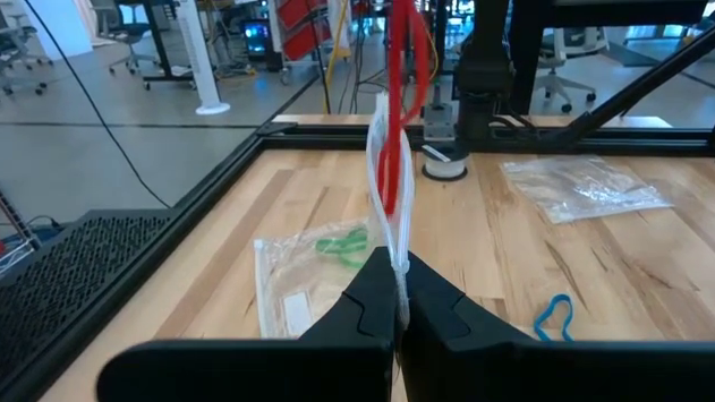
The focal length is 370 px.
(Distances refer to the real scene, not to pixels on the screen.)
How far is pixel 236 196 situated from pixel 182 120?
293.2 centimetres

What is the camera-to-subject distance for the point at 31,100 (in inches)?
153.17

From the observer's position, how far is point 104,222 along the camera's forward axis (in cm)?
75.3

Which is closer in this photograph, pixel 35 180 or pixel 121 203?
pixel 121 203

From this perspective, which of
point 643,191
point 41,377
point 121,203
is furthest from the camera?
point 121,203

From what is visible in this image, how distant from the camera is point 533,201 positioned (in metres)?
0.470

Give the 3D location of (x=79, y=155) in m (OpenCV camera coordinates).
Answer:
(-1.936, -0.315, 2.546)

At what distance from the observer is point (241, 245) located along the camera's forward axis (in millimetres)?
426

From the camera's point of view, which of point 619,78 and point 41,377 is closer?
point 41,377

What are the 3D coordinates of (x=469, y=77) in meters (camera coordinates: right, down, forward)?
(0.159, -0.175, 0.520)

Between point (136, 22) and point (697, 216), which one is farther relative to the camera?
point (136, 22)

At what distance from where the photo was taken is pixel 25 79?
12.925ft

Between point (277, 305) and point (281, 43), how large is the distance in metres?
3.713

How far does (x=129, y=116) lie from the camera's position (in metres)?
3.272

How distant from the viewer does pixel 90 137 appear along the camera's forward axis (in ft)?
9.339

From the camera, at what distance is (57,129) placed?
3046mm

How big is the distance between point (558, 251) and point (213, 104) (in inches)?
127.75

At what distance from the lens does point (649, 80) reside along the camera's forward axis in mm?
513

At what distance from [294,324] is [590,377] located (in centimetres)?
31.1

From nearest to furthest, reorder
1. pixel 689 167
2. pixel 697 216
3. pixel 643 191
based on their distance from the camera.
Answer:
1. pixel 697 216
2. pixel 643 191
3. pixel 689 167

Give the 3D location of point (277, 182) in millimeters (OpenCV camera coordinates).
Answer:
(-120, -27, 549)

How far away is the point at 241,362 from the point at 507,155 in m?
0.608

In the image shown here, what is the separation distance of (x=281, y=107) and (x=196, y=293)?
10.063 ft
